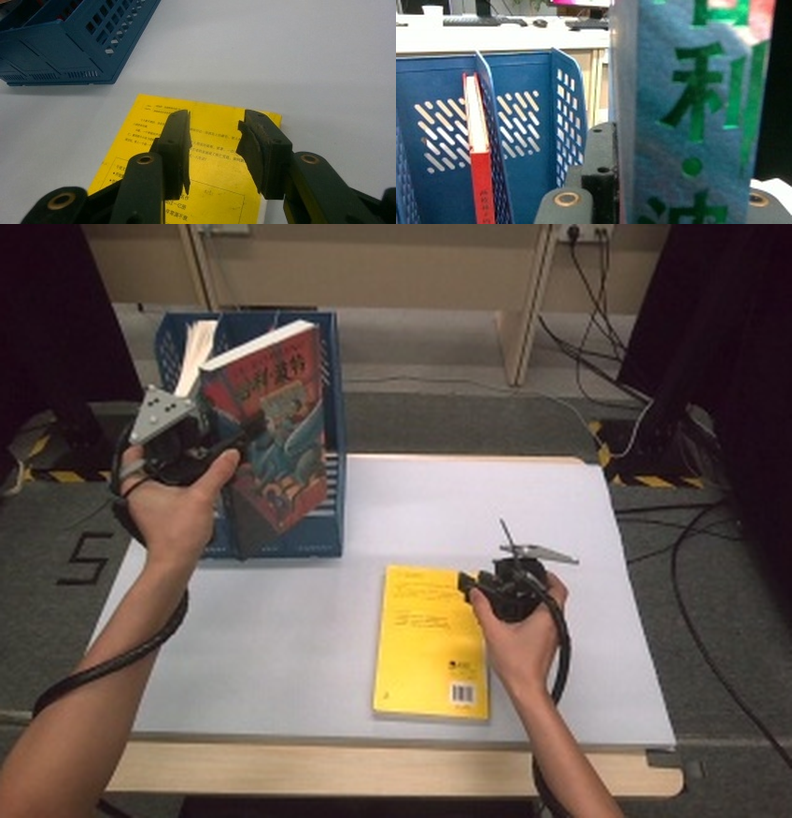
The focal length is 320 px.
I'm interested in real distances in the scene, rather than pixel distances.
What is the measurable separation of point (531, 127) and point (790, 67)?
3.959 ft

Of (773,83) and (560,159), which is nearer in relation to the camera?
(560,159)

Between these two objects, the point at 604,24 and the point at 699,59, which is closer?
the point at 699,59

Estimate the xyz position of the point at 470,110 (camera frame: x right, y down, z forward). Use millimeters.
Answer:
(-97, 0, 258)

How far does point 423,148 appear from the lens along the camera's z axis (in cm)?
35.8

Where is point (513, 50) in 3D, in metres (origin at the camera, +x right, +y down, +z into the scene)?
(-0.344, -0.260, 1.404)

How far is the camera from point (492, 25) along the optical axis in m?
1.57

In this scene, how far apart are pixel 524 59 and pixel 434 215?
0.22 meters

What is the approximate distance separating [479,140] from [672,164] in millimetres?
184

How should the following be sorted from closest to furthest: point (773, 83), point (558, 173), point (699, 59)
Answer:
point (699, 59) → point (558, 173) → point (773, 83)

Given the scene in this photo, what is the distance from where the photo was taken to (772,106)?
1321 mm

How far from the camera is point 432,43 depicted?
1.28m

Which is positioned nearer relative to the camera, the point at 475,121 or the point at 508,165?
the point at 475,121

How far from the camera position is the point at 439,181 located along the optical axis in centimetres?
37.9

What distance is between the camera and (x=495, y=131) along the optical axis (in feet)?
0.97

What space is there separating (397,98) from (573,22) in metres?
1.53

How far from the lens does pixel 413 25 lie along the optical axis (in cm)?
146.7

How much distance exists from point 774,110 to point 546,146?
121.7cm

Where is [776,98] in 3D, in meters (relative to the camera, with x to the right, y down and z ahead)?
(0.770, -0.059, 1.298)

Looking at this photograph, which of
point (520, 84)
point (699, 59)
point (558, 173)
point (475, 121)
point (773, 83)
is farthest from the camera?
point (773, 83)

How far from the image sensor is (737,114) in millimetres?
47

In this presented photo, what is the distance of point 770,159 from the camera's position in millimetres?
1360

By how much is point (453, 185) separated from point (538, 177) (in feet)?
0.34
